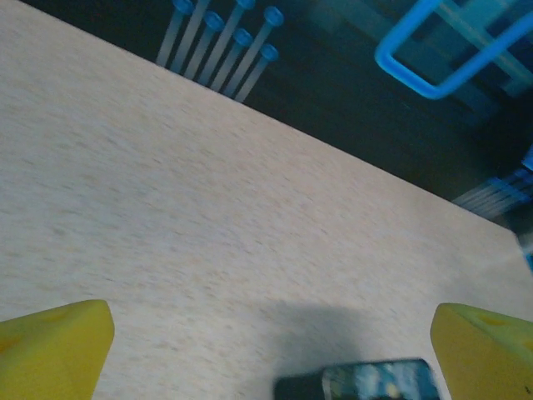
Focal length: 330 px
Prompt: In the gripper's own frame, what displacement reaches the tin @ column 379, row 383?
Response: 86 millimetres right, 170 millimetres down and 93 millimetres forward.

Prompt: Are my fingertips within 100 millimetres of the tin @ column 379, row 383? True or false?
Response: False.

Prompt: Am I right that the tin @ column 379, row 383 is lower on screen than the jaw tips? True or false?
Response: True.

